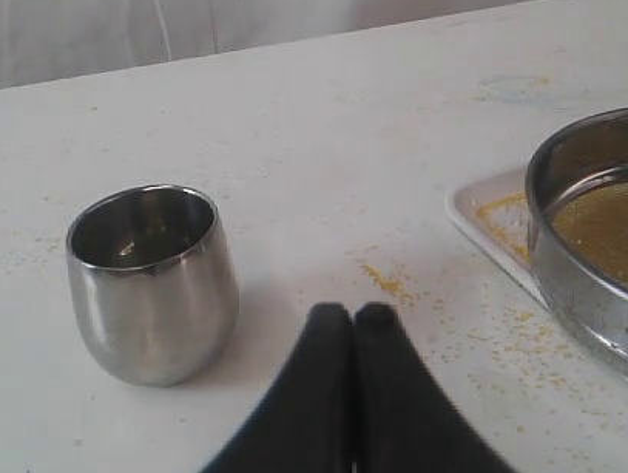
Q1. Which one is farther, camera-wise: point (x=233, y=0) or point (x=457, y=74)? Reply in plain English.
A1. Comparing point (x=233, y=0) with point (x=457, y=74), the object at greater depth is point (x=233, y=0).

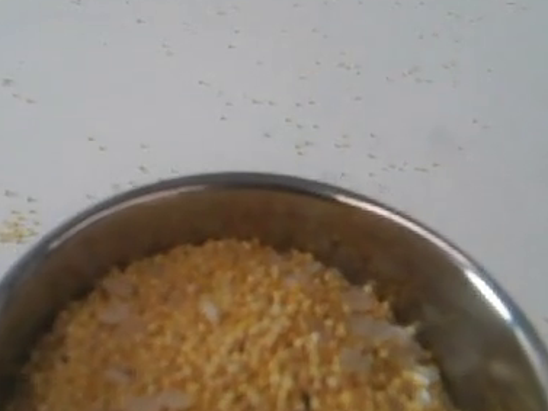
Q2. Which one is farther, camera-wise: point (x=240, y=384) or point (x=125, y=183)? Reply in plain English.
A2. Comparing point (x=240, y=384) with point (x=125, y=183), the object at greater depth is point (x=125, y=183).

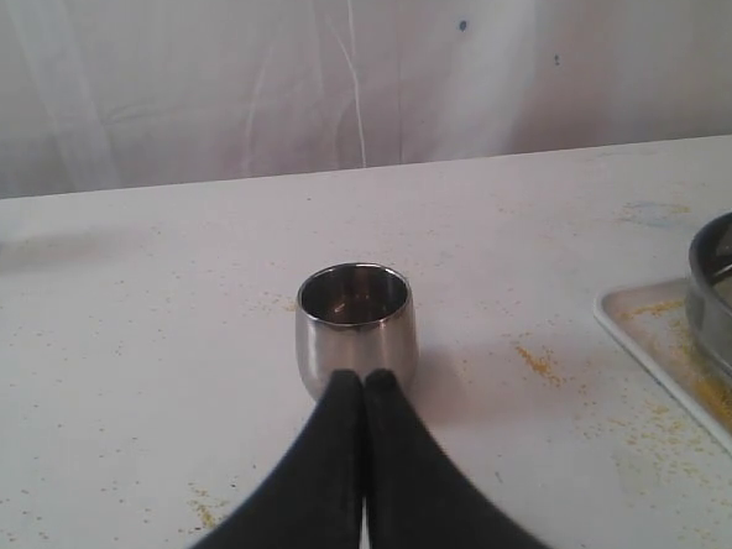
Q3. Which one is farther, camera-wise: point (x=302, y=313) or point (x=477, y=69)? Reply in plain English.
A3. Comparing point (x=302, y=313) with point (x=477, y=69), the object at greater depth is point (x=477, y=69).

